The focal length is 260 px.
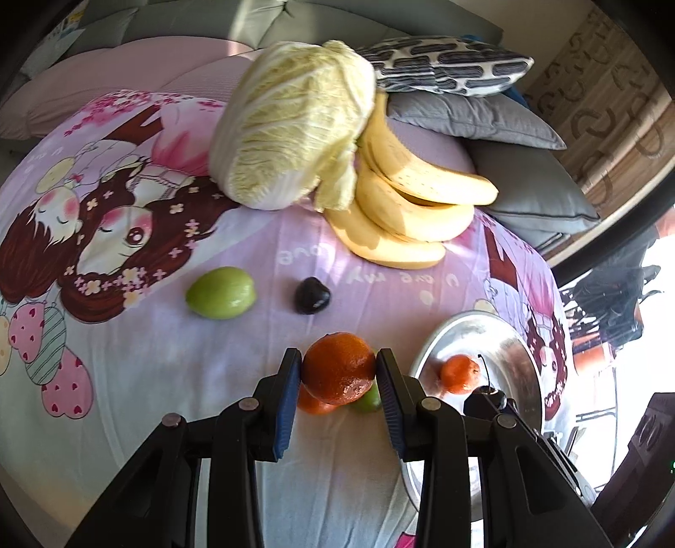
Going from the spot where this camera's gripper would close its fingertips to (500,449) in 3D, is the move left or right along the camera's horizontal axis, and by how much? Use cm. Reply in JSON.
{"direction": "right", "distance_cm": 4.8}

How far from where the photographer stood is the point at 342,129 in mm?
150

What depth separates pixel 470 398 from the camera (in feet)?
0.470

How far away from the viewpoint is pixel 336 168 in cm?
16.8

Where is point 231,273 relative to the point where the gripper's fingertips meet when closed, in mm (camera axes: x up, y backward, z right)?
(47, -47, -76)

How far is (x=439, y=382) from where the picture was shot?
0.763ft

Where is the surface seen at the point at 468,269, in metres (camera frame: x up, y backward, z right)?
(0.027, -0.320, 0.181)

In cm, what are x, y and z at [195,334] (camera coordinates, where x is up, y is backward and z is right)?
(-3.4, -17.5, -10.8)

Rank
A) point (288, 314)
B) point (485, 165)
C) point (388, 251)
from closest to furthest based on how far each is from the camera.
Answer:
1. point (288, 314)
2. point (388, 251)
3. point (485, 165)

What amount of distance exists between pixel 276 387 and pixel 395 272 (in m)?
0.209

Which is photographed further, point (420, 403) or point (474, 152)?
point (474, 152)

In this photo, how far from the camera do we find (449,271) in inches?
11.94

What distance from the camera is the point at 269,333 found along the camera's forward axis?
0.197m

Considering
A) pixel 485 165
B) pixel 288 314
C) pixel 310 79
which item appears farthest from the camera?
pixel 485 165

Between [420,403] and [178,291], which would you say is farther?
[178,291]

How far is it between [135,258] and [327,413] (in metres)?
0.211

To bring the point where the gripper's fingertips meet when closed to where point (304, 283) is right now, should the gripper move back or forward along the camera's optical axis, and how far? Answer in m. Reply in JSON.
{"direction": "forward", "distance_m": 0.077}

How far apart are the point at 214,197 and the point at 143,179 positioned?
0.090 meters

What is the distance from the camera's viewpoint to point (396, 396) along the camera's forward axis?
85 mm

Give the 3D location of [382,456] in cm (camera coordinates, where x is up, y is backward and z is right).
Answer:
(-13.9, -18.1, 3.8)

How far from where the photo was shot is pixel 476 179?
231 mm

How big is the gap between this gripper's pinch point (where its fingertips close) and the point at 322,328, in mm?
85

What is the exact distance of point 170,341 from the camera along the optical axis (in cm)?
16.5

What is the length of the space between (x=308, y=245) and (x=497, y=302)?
27.2 cm

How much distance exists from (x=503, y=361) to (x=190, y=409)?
33.5 centimetres

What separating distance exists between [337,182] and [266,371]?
0.148 meters

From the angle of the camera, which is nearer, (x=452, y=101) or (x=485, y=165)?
(x=452, y=101)
